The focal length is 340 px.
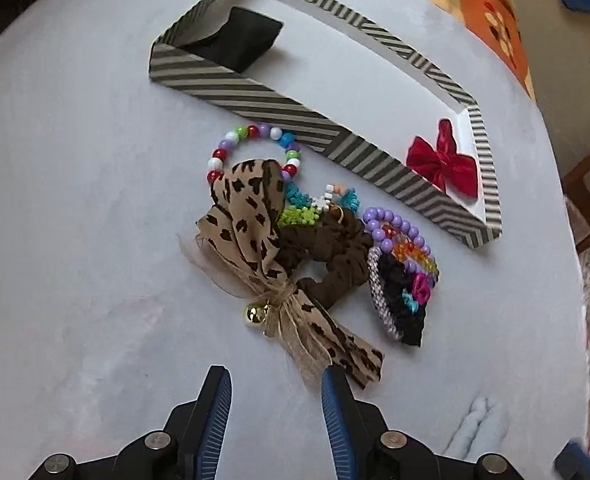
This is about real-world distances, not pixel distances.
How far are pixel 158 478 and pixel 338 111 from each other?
298mm

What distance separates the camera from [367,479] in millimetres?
63

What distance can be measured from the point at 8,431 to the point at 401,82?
48.2 cm

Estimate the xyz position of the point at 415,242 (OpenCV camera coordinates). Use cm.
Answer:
(9.8, 0.0, 26.6)

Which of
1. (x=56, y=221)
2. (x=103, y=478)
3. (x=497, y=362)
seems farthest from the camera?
(x=497, y=362)

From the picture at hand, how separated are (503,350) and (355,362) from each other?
0.211 m

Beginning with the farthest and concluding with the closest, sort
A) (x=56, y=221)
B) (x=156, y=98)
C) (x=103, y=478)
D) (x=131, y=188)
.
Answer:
(x=156, y=98), (x=131, y=188), (x=56, y=221), (x=103, y=478)

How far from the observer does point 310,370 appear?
0.581ft

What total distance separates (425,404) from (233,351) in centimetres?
15.1

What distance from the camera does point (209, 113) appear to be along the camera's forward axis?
0.757 feet

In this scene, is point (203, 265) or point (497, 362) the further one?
point (497, 362)

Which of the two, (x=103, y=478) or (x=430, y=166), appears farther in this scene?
(x=430, y=166)

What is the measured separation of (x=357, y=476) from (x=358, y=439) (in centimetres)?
1.2

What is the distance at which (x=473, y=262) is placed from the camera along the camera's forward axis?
0.997ft

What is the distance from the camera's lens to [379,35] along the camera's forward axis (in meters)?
0.357

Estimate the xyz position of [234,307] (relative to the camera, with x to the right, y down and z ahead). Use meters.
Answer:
(-0.034, 0.037, 0.187)

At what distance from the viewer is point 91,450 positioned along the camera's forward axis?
0.408 feet

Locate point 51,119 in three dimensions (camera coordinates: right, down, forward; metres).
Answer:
(-0.160, -0.088, 0.178)

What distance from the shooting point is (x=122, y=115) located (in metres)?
0.201

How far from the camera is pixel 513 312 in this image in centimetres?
31.5

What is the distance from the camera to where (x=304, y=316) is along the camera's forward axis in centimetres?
18.0

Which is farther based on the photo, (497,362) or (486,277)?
(486,277)

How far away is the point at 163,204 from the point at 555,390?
1.629 feet
